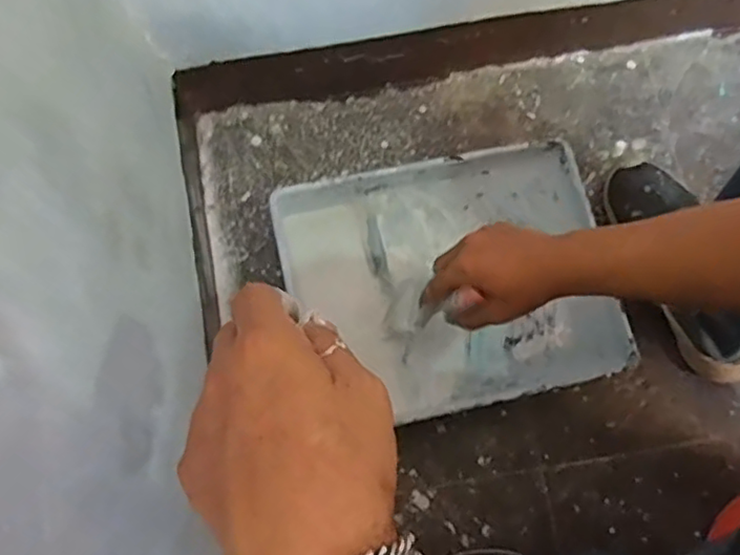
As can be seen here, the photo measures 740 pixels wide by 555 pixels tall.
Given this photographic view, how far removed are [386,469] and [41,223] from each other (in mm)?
220

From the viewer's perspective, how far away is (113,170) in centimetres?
48.6

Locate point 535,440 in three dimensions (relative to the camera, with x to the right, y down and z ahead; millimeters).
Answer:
(189, 186, 753)

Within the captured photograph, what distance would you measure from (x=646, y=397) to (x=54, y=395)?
653 mm

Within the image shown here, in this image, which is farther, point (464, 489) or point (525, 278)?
point (464, 489)

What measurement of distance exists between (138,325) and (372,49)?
475 mm

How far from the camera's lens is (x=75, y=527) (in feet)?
1.013

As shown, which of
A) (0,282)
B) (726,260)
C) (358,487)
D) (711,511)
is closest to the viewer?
(358,487)

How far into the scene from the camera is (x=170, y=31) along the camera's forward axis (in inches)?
27.18

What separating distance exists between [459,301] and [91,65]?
0.352 metres

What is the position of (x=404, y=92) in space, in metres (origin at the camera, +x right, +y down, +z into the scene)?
(0.045, -0.243, 0.864)

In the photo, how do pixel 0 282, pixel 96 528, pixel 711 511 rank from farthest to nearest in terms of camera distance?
pixel 711 511, pixel 96 528, pixel 0 282

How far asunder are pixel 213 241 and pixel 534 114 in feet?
1.454

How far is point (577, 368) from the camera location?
0.735 m

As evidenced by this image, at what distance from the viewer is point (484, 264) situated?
1.849 ft

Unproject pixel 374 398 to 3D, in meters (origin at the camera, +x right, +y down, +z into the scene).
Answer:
(0.002, 0.046, 0.252)

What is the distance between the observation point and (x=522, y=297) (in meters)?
0.555

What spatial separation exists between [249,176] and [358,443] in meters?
0.656

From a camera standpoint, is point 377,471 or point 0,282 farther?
point 0,282

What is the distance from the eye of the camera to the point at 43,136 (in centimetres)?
35.8

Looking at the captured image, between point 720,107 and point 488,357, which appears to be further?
point 720,107

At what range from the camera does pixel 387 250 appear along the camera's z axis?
0.779 meters

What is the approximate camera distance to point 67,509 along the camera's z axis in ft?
1.011
